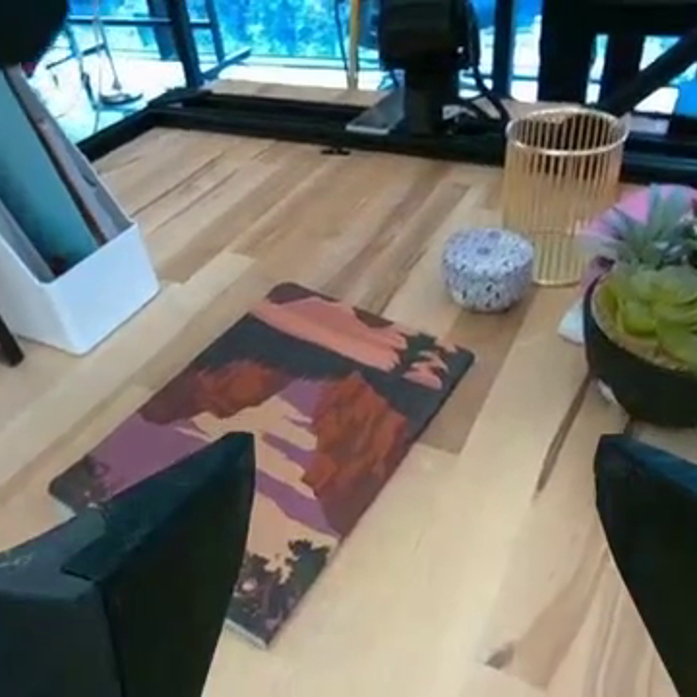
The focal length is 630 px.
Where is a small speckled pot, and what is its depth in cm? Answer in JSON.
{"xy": [488, 254], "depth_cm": 44.8}
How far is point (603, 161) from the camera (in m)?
0.453
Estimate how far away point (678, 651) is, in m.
0.077
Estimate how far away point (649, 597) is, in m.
0.084
